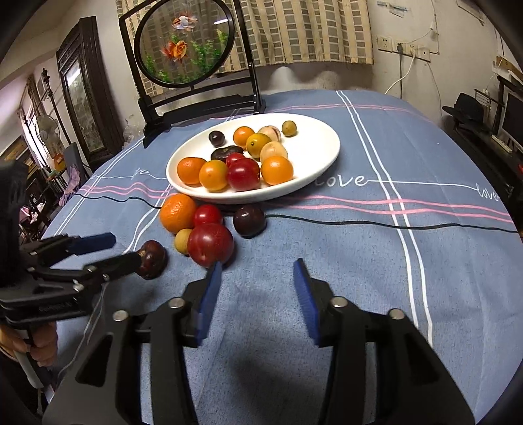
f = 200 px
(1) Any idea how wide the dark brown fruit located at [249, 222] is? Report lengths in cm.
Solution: 3.1 cm
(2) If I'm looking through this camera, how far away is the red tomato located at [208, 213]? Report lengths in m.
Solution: 0.196 m
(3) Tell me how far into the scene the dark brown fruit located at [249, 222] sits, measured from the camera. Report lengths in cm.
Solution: 18.5 cm
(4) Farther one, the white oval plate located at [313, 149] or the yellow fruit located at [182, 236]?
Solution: the white oval plate
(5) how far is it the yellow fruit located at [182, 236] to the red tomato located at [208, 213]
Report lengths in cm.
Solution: 3.5 cm
